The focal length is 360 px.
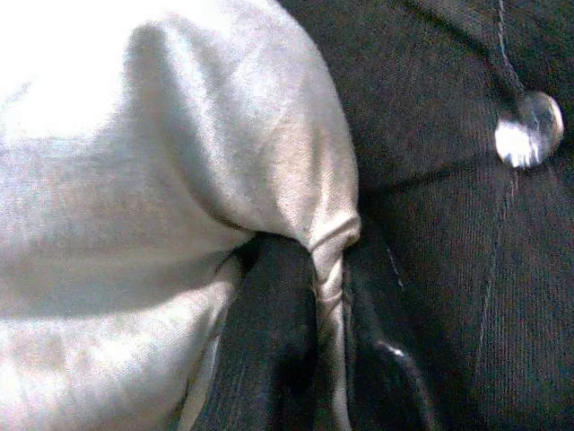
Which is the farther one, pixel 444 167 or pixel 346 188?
pixel 444 167

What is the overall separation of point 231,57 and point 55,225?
4.3cm

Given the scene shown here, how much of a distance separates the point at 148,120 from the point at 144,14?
0.019m

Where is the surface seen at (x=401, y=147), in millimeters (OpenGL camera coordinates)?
(31, 18, -100)

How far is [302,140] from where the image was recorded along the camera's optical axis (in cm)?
6.9

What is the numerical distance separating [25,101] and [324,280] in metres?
0.062

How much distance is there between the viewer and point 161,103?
2.48 inches

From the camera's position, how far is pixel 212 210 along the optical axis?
0.071m

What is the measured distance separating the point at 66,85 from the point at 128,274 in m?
0.035

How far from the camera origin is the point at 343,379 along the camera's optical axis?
0.069 meters

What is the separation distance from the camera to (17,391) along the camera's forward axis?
6.2cm

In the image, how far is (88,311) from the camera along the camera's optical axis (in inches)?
2.74

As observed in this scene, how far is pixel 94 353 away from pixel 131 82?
4.9 cm

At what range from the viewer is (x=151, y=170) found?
0.206ft

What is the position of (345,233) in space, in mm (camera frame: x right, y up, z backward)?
(11, -4, -71)

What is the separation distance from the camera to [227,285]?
0.254ft

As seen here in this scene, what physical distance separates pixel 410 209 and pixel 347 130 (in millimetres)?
37

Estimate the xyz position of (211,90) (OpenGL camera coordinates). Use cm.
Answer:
(-1.4, 2.2, -6.6)

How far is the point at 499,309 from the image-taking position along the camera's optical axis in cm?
9.1
